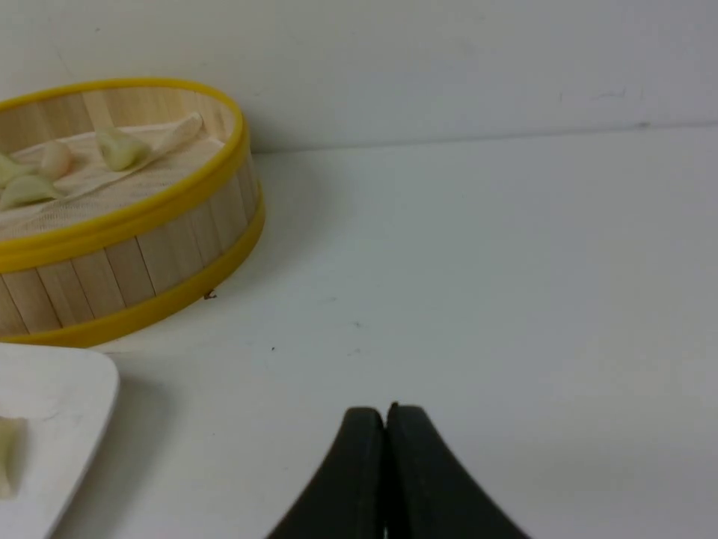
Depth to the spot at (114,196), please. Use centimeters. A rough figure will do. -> It's about 46 cm away.
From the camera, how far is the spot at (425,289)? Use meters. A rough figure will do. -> Its depth is about 0.39 m.
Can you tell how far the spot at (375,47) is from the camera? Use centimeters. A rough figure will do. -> Depth: 52 cm.
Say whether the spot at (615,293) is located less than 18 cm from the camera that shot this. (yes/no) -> No.
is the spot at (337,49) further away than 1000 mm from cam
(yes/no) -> No.
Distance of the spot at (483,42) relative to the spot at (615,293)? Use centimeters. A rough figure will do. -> I get 23 cm.
